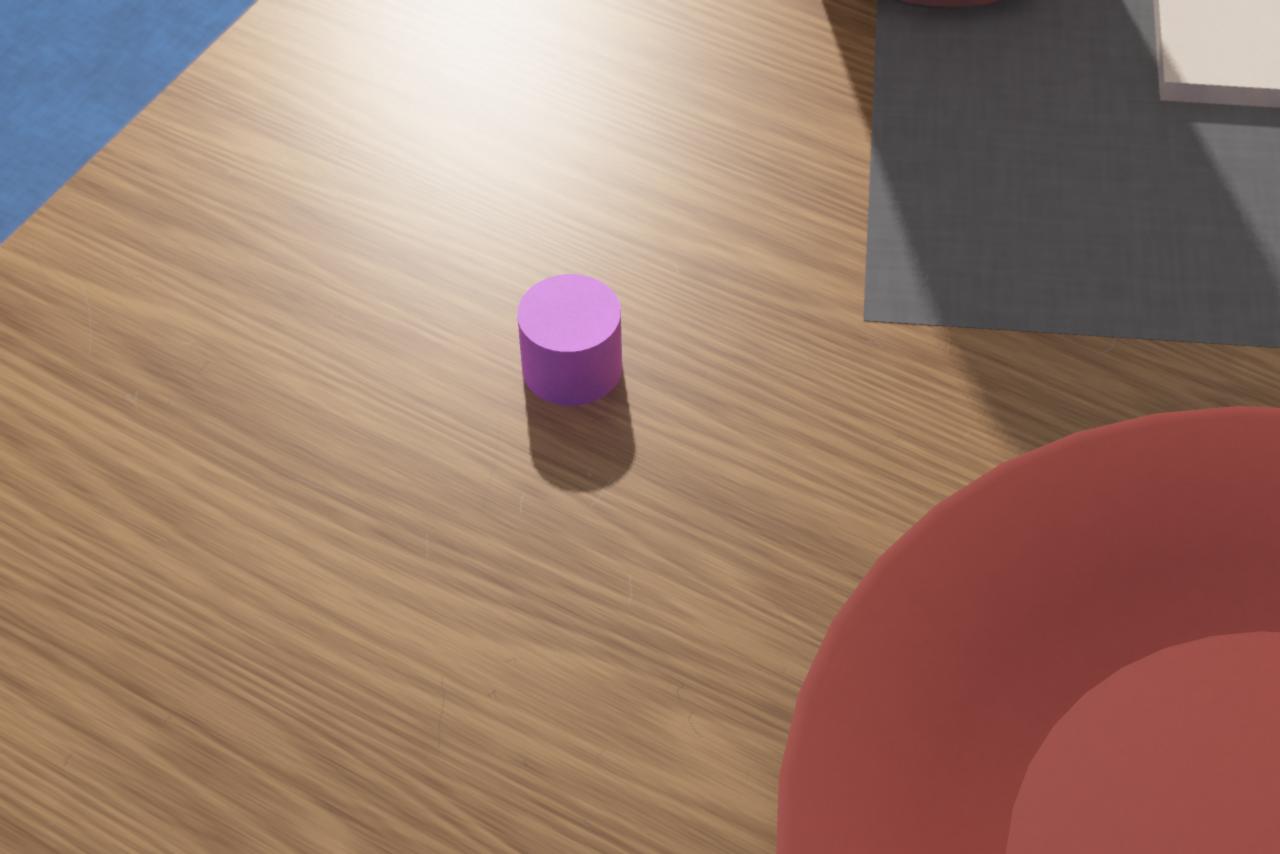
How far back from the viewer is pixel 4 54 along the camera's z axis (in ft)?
5.374

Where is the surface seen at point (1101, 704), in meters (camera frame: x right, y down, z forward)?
(0.099, 0.059, 0.455)

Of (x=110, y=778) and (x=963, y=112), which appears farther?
(x=963, y=112)

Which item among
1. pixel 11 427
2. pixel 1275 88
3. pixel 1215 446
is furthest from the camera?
pixel 1275 88

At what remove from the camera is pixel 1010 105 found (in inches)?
22.64

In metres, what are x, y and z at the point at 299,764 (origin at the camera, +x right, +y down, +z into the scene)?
(-0.073, 0.072, 0.453)

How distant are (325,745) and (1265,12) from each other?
330mm

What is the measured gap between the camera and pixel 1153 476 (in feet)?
1.554

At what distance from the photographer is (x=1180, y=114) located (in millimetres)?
572

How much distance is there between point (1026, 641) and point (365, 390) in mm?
170

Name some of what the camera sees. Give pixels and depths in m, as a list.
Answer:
- cylinder [570,339]: 0.499 m

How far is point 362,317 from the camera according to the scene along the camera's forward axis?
0.531m

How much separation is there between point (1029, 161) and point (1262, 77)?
2.72 inches

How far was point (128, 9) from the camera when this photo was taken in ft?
5.475

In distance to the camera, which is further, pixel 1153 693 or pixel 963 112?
pixel 963 112

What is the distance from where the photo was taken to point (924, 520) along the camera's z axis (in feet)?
1.512

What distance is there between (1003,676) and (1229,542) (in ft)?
0.206

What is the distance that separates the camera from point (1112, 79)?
58.1 centimetres
